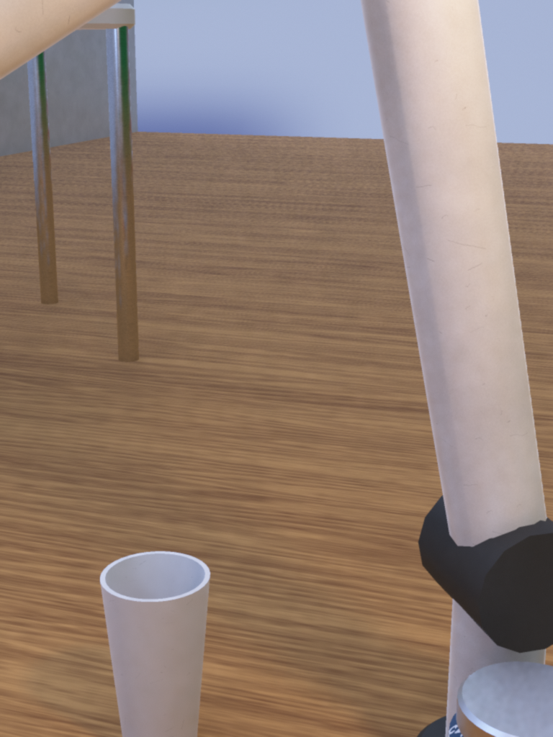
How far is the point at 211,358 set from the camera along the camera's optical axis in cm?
152.9

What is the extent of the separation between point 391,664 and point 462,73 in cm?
44.7

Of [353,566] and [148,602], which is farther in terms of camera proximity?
[353,566]

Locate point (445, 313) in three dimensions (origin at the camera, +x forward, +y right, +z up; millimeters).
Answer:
(529, 80, 26)

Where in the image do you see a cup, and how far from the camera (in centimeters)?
(157, 640), 64.6 centimeters

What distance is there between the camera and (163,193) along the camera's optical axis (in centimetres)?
314.6

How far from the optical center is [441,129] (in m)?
0.497

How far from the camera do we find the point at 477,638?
1.938 ft

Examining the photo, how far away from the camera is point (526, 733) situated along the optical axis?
47.2 centimetres

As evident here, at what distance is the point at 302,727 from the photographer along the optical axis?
28.08 inches

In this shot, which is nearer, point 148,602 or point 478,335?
point 478,335

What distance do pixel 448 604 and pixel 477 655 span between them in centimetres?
27.8

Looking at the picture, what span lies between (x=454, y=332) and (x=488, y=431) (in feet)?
0.177

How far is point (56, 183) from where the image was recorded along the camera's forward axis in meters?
3.355

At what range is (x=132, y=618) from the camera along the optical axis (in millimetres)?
643

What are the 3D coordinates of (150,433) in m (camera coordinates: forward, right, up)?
(1.240, -0.140, -0.072)

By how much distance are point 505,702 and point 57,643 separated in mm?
413

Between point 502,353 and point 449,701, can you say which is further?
point 449,701
